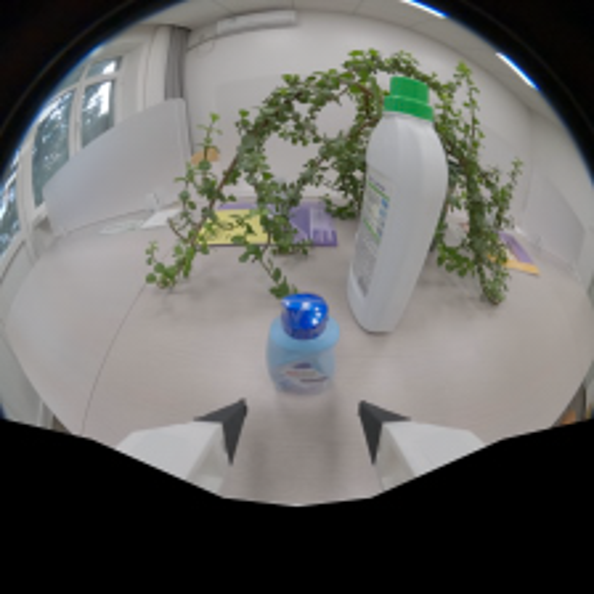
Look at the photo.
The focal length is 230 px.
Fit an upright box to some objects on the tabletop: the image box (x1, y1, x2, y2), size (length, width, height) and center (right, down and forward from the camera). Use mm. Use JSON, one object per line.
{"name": "blue bottle", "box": [268, 294, 339, 395], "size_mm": [49, 20, 113], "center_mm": [3, 47, 166]}

